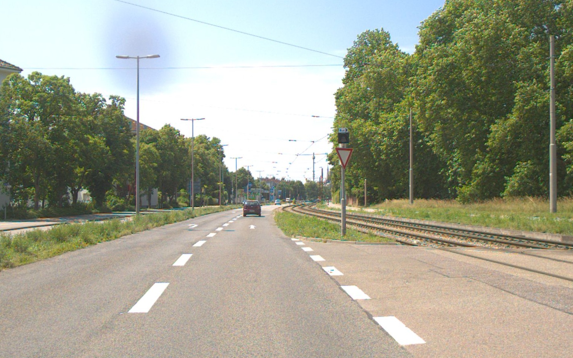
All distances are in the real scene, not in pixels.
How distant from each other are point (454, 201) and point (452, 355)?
7245 cm

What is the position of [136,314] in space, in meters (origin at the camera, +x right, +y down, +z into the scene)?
(-1.96, 1.68, 8.40)

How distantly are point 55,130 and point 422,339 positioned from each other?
56.9m

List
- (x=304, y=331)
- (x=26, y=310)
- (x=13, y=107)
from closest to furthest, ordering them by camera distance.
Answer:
(x=304, y=331), (x=26, y=310), (x=13, y=107)

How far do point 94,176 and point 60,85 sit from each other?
66.3 ft

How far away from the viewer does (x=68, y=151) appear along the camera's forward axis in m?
59.5

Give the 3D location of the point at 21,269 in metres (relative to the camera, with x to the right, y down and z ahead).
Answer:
(-5.89, 1.92, 14.25)

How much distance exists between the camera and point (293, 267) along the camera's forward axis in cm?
1456

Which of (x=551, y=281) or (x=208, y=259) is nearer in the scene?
(x=551, y=281)

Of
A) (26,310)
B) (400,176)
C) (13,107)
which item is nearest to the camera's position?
(26,310)

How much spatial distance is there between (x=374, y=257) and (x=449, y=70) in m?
47.5

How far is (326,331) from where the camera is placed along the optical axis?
7.40 m

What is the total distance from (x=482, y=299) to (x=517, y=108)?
47284 millimetres

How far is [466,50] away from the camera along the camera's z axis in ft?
199

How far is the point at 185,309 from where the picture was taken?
905 cm

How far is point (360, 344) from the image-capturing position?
6.75 metres

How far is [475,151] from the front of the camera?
59.7 metres

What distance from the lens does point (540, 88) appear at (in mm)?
60275

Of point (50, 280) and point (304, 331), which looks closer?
point (304, 331)

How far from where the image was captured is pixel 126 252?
19.3 m

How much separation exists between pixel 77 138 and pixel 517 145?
132 feet

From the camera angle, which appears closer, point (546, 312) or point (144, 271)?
point (546, 312)

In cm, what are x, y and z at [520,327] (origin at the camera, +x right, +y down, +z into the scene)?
(255, 155, 723)
